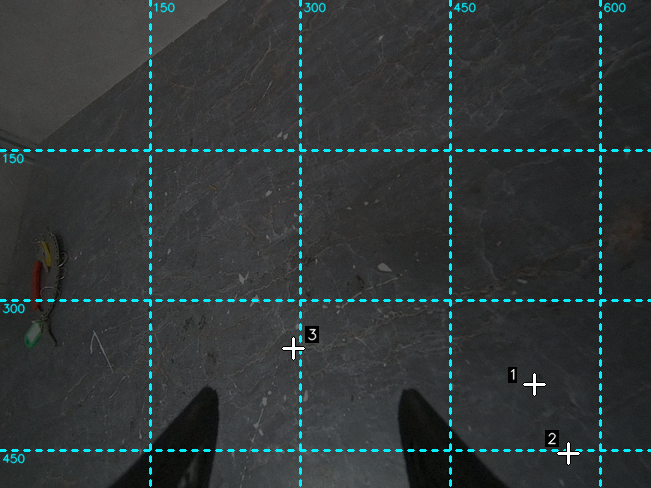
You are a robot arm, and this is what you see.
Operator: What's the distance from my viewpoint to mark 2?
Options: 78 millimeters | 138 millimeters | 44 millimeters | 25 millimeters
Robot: 138 millimeters
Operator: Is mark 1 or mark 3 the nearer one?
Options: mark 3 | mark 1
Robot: mark 1
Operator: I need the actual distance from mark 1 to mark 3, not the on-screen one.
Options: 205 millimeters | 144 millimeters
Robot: 144 millimeters
